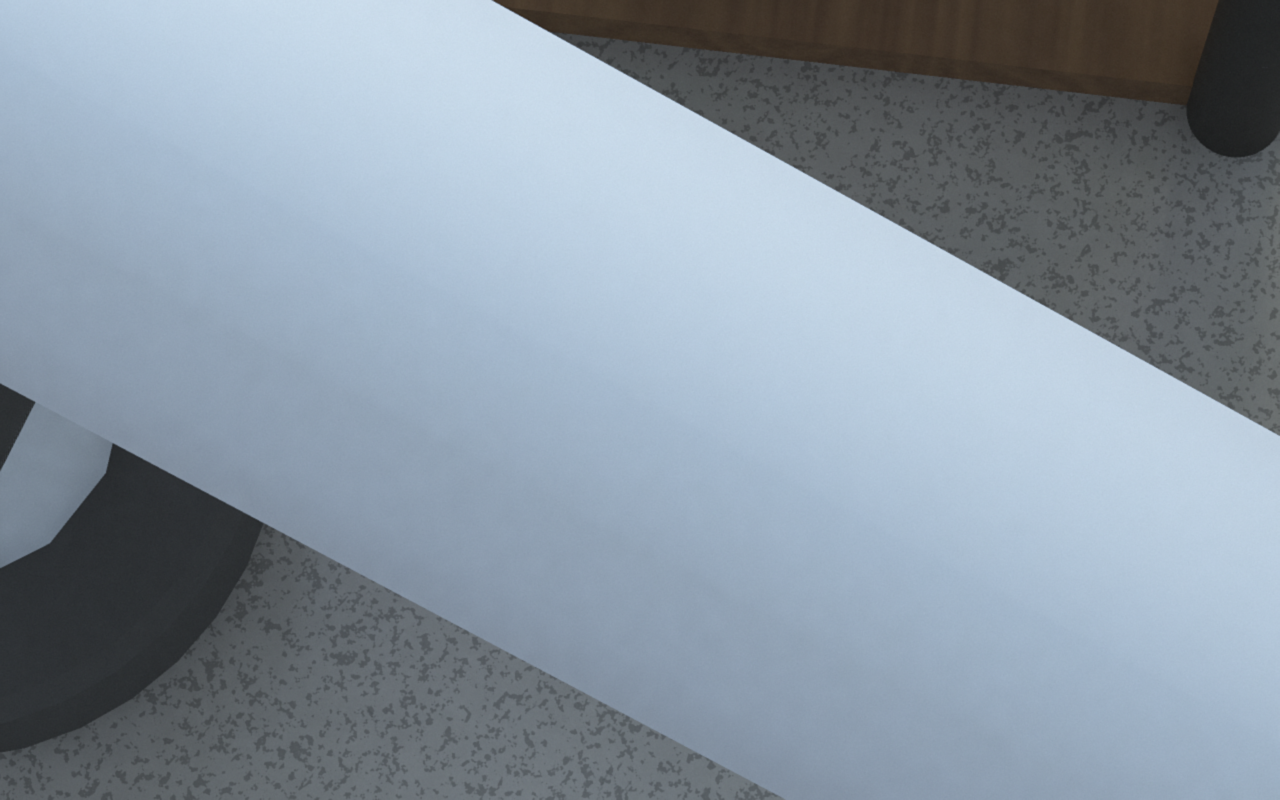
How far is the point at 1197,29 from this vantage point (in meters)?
0.966

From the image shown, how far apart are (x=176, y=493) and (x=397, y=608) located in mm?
57

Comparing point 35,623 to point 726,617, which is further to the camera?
point 35,623

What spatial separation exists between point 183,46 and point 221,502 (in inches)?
12.64

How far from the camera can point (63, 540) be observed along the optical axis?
0.918 metres

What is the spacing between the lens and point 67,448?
0.887 meters

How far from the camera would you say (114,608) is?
914 millimetres

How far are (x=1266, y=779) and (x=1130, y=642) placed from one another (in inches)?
1.06

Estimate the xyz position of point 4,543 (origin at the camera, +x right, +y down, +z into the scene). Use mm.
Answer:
(-123, 28, 902)

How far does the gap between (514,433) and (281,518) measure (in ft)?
0.132

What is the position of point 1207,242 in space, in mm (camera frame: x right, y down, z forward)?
(118, -33, 967)

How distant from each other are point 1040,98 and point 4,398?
0.280 meters

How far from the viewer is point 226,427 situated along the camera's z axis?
620 mm

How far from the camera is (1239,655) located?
2.061 feet

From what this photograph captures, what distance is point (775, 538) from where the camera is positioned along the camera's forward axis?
24.36 inches

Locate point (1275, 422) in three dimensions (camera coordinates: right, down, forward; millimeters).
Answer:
(131, 5, 957)

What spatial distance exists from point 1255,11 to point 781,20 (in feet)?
0.387

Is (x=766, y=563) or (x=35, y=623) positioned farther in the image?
(x=35, y=623)

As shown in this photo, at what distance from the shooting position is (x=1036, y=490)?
625mm

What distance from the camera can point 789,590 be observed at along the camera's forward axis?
62.1 cm
